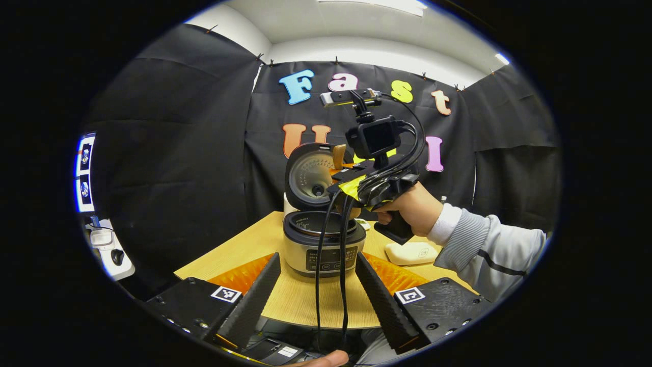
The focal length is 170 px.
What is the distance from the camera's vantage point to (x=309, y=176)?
512 millimetres

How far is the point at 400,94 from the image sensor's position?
962 mm

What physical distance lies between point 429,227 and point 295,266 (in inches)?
12.57

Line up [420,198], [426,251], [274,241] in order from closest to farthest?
[420,198], [426,251], [274,241]

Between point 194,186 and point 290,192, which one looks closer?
point 290,192

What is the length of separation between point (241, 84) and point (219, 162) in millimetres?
659

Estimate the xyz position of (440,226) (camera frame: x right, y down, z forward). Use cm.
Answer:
(15.2, 6.1, 16.8)

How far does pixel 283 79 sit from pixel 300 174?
102.6cm

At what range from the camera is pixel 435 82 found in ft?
3.01

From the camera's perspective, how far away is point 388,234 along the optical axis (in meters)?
0.24

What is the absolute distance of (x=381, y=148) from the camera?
21.2 cm

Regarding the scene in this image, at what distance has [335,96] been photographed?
0.23m

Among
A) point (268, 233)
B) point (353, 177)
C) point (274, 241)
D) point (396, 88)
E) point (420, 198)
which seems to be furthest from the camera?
point (396, 88)

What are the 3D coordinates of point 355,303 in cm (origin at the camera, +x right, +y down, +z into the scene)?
(6.7, 29.7, 26.5)

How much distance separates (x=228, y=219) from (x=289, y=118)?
2.857 ft

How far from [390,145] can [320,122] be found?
0.91 m

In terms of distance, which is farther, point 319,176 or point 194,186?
point 194,186

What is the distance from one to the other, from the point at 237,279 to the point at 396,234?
0.777 feet

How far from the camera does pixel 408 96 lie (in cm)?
96.1

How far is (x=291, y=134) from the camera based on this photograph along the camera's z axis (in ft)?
3.29

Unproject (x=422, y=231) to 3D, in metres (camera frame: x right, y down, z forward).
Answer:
(0.136, 0.074, 0.192)

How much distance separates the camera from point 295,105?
1.00m

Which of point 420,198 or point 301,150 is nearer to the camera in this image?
point 420,198
